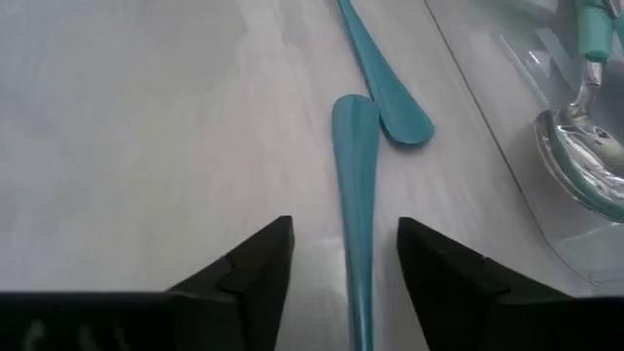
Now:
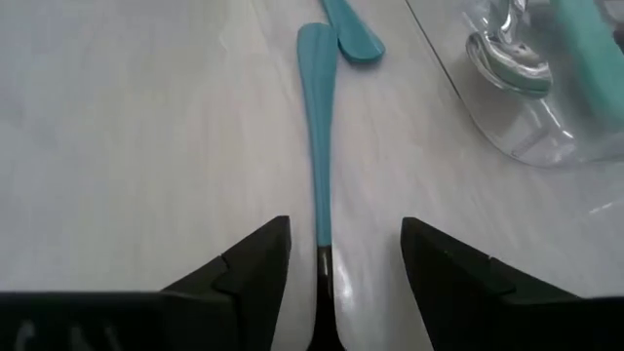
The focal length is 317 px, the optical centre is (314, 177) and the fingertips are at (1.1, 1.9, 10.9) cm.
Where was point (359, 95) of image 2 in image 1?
[401, 180]
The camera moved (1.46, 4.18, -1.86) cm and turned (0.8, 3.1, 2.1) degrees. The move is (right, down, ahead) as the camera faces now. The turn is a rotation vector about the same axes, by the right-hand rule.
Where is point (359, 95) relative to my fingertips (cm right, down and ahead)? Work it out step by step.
Same point in image 1: (401, 180)
Lens distortion: small
Without the rotation = (401, 180) rotated by (-0.8, -3.1, -2.1) degrees = (383, 182)
Shift in y = 182 - 95 = 87 px
Pixels from centre = 182 - 177 = 5 px
Depth = (focal length × move down - pixels from centre × move ahead) / shift = (317 × 4.18 - 5 × (-1.86)) / 87 = (1325.06 - (-9.3)) / 87 = 1334.36 / 87 = 15.3 cm
Right of the camera = (x - centre x) × depth / focal length = (359 - 314) × 15.3 / 317 = 2.2 cm
Down from the camera = (y - centre y) × depth / focal length = (95 - 177) × 15.3 / 317 = -4.0 cm
Offset = (right, down, depth) - fingertips = (2.2, -4.0, 15.3) - (1.1, 1.9, 10.9) = (1.1, -5.9, 4.4) cm
Is that point where the fingertips would close? no
